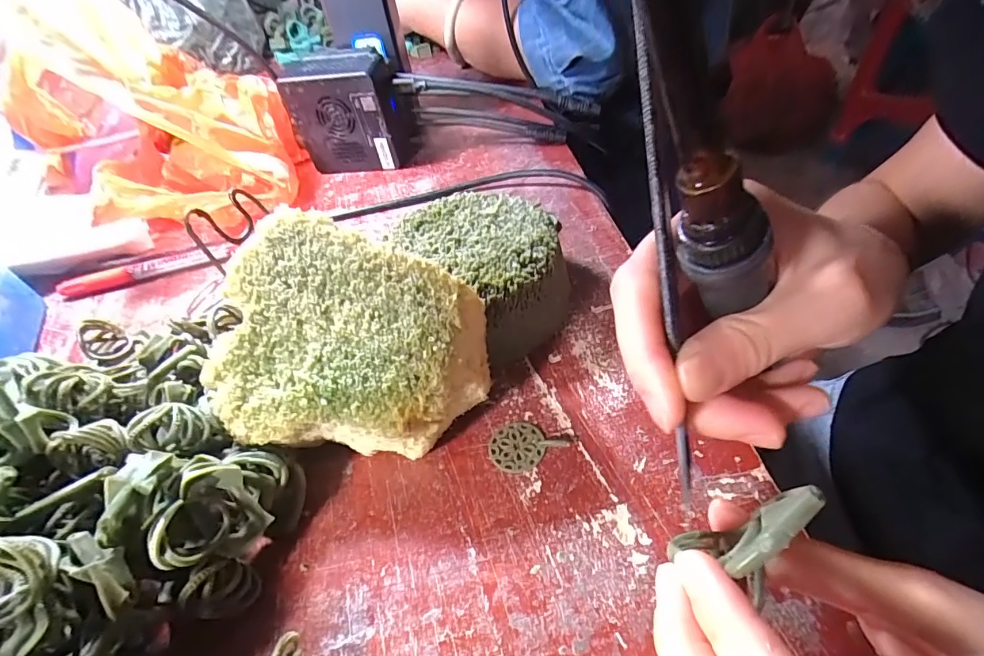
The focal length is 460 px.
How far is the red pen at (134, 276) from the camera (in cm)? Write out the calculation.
Edge pixels: (56, 293), (235, 249)
Real span parallel to the image plane ≈ 13.0 cm
Span in the image = √((235 − 56)² + (293 − 249)²) = 184 px
Depth = focal length × real span ÷ span in the image = 460 × 13.0 ÷ 184 = 32.5 cm
